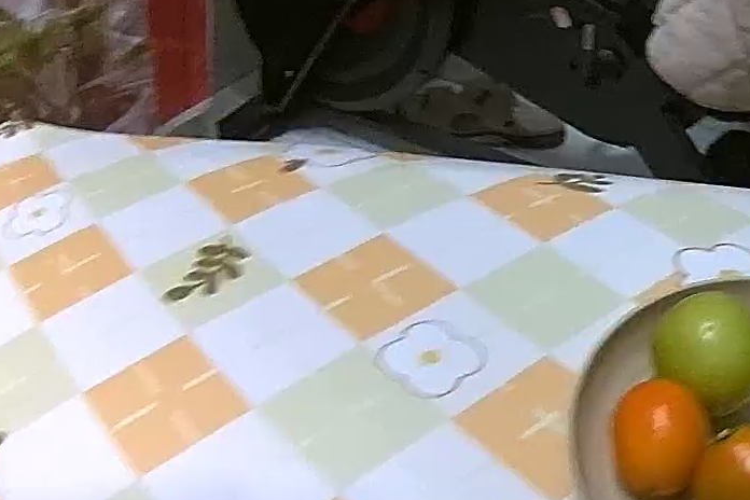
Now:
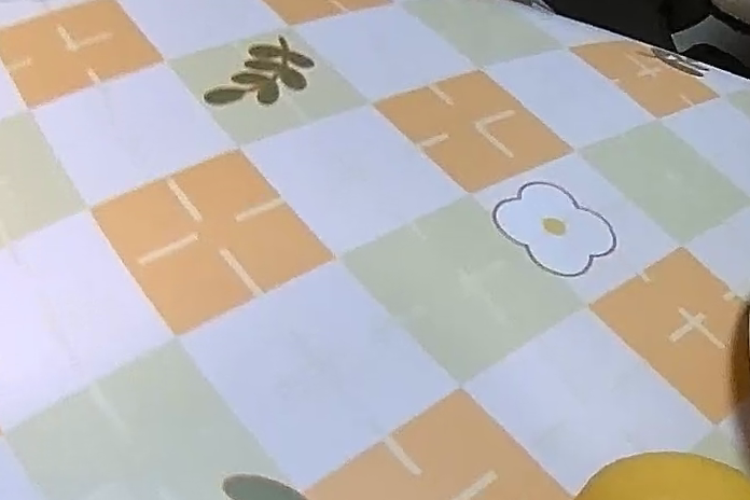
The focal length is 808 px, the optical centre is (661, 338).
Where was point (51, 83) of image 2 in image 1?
[53, 301]
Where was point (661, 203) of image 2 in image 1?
[533, 320]
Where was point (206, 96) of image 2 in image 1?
[165, 295]
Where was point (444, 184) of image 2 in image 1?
[341, 338]
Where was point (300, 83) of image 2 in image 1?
[236, 273]
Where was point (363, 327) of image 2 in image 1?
[269, 457]
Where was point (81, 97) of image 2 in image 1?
[76, 309]
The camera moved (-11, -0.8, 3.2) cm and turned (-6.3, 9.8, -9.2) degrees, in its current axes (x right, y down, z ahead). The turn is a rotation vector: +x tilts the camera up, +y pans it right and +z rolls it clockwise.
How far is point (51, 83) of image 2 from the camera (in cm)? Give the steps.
Match in image 1: (53, 301)
Lens distortion: too large to triangulate
Estimated depth ≈ 20.6 cm
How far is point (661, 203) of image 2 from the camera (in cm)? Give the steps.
Match in image 1: (533, 320)
Lens distortion: small
Without the rotation = (533, 320) rotated by (6.3, -9.8, 9.2) degrees = (397, 195)
Shift in x = 397 - 661 = -264 px
Pixels from centre = 397 - 661 = -264 px
Depth = (focal length · move right - pixels from centre · move ahead) / shift = (808 · (-11) - (-264) · 3.2) / (-264) = (-8888 - (-844.8)) / (-264) = -8043.2 / (-264) = 30.5 cm
